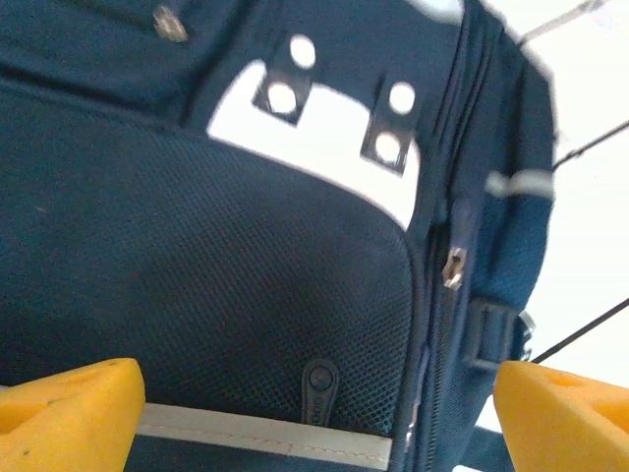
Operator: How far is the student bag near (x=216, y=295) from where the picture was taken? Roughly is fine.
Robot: 5 inches
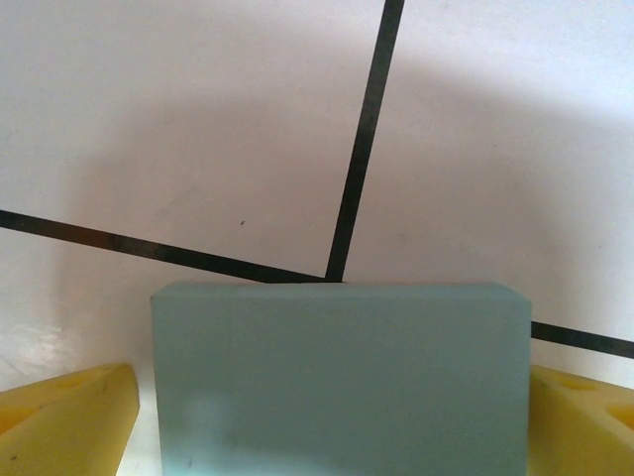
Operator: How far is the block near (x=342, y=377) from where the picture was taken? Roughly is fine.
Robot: 3 inches
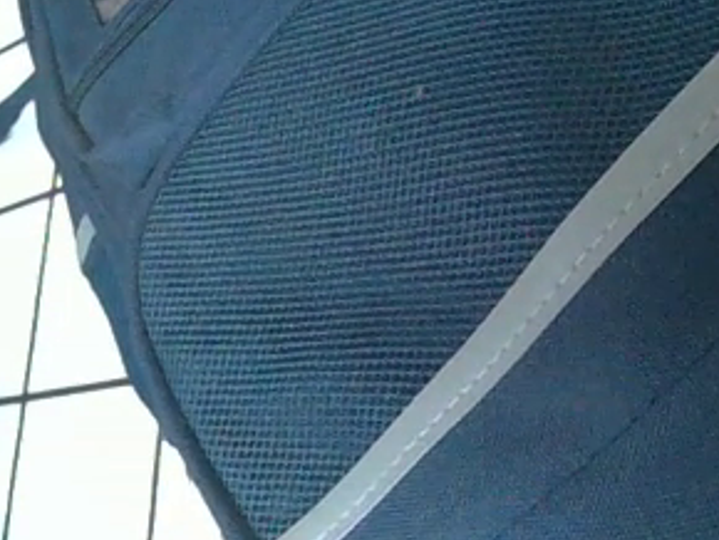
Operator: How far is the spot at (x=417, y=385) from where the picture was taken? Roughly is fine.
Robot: 7 inches
